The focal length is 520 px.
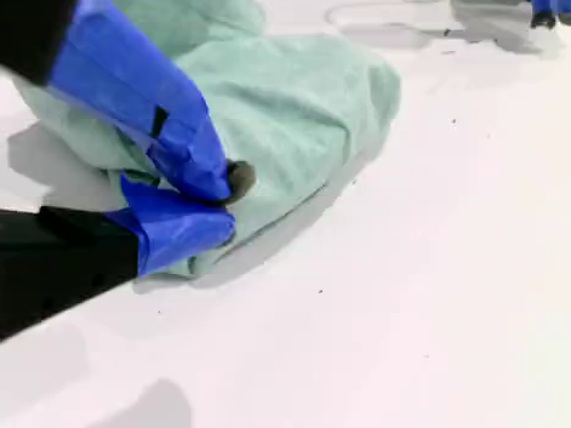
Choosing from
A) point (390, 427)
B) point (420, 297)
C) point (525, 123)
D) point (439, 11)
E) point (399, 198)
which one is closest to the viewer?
point (390, 427)

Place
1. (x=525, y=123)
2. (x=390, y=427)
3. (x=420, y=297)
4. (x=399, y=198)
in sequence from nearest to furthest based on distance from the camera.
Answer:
(x=390, y=427) < (x=420, y=297) < (x=399, y=198) < (x=525, y=123)

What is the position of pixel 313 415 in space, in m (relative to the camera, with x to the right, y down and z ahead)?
(0.007, 0.060, 0.140)

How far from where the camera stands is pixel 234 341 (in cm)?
15.9

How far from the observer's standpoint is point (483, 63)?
341 millimetres

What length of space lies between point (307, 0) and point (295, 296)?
1.132ft

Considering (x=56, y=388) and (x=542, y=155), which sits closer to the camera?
(x=56, y=388)

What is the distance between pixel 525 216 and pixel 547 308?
0.052 meters

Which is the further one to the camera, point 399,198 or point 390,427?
point 399,198

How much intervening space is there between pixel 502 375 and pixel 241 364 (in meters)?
0.076

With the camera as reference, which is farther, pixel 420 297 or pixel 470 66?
pixel 470 66

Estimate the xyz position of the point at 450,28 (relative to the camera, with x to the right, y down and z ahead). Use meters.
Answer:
(0.121, -0.150, 0.393)

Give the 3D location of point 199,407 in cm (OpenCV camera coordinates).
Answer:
(-2.3, 5.8, 14.0)

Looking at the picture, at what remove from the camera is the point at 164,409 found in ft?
0.458

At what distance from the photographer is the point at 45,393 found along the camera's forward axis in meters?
0.142

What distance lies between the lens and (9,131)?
9.64 inches

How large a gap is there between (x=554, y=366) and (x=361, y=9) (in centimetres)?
35.3

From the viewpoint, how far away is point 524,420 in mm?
141

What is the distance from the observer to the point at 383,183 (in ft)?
0.756

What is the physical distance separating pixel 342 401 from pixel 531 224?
0.116m

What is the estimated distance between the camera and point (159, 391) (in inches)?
5.66

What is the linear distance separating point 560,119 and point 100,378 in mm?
262

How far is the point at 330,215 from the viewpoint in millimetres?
211
